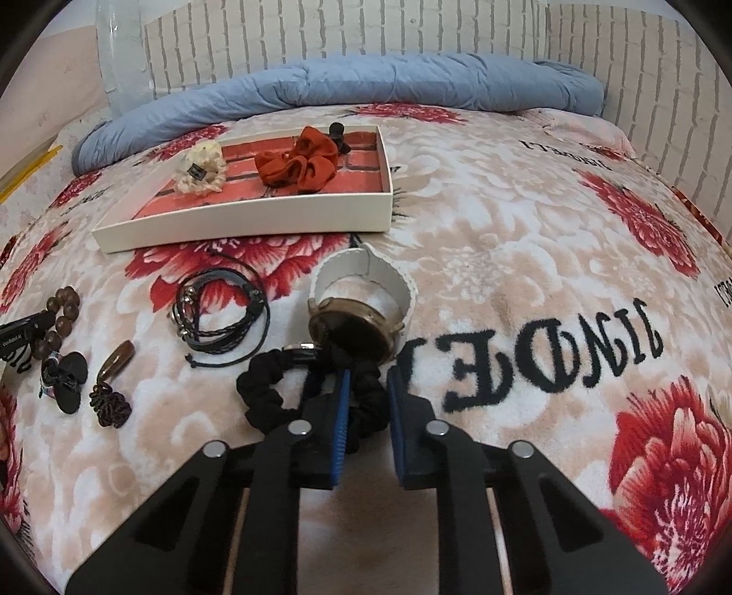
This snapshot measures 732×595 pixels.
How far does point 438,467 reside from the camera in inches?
2.50

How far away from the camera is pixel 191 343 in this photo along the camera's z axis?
144 mm

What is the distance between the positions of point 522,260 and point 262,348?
19.3cm

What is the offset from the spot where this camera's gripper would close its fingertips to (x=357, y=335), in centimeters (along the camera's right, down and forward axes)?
(-0.6, -2.0, 0.1)

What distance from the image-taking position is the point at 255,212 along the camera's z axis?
0.203m

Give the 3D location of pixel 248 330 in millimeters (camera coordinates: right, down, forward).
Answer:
(-72, 18, 160)

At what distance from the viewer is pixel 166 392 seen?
4.99 inches

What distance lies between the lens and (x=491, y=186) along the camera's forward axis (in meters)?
0.281

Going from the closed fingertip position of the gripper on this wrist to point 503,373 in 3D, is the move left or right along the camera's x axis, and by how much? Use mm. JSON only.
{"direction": "right", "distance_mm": 72}

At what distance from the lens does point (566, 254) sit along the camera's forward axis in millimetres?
201

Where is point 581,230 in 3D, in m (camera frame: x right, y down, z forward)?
(0.226, -0.073, 0.227)

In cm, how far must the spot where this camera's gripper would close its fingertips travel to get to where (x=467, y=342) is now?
6.1

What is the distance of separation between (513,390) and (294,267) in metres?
0.163

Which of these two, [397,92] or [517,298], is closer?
[517,298]

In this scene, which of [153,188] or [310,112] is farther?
[310,112]

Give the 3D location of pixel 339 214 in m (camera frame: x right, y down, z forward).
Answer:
(-0.021, -0.066, 0.209)

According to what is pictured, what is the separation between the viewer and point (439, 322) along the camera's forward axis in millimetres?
162

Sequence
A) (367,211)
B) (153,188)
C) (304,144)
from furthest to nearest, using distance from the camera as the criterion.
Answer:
(153,188) > (304,144) > (367,211)

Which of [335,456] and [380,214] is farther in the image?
[380,214]

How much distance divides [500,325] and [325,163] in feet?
0.747

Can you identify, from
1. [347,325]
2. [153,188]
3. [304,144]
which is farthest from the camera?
[153,188]

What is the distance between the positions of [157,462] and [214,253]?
172 mm

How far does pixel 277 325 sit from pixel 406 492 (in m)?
0.117

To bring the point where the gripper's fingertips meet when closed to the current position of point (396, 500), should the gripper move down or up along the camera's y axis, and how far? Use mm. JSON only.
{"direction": "down", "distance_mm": 46}

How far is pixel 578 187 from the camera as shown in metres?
0.308

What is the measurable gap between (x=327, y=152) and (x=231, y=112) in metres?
0.628

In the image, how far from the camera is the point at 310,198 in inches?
7.76
